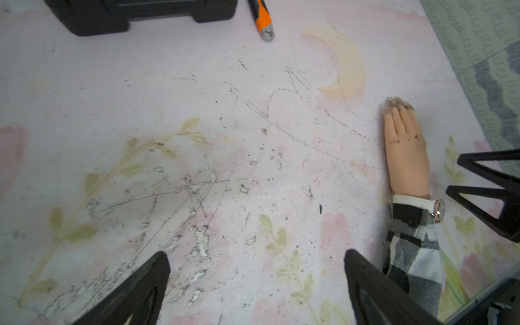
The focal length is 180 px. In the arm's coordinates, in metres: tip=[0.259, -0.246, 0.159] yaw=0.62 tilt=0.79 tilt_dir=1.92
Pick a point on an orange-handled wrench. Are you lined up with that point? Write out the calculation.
Orange-handled wrench: pixel (260, 14)
Spot straight below the gripper: (227, 234)
Offset right in the picture ≈ 0.040 m
Offset up in the picture ≈ 0.330 m
Picture right, in the arm's axes = (cos(yaw), sin(yaw)) = (cos(0.62), sin(0.62)) = (0.814, 0.581)
Picture up, in the arm's axes = (-sin(yaw), cos(yaw)) = (-0.581, 0.814)
Move = offset right · picture right + offset up · picture up = 0.040 · (0.814, 0.581) + 0.330 · (-0.581, 0.814) = (-0.159, 0.292) m
New position = tip + move = (0.259, -0.246) + (-0.159, 0.292) = (0.100, 0.046) m
Length of the move = √((-0.159)² + 0.292²) = 0.332 m
Lined up (within 0.02 m)? 0.332 ≥ 0.02, so no
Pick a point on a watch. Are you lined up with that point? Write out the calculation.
Watch: pixel (434, 205)
Spot straight below the gripper: (227, 234)
Offset right in the picture ≈ 0.300 m
Offset up in the picture ≈ 0.034 m
Picture right, in the arm's axes = (cos(yaw), sin(yaw)) = (cos(0.62), sin(0.62)) = (0.814, 0.581)
Picture up, in the arm's axes = (-sin(yaw), cos(yaw)) = (-0.581, 0.814)
Move = offset right · picture right + offset up · picture up = 0.300 · (0.814, 0.581) + 0.034 · (-0.581, 0.814) = (0.224, 0.202) m
New position = tip + move = (0.259, -0.246) + (0.224, 0.202) = (0.483, -0.044) m
Length of the move = √(0.224² + 0.202²) = 0.302 m
Lined up (within 0.02 m)? 0.302 ≥ 0.02, so no
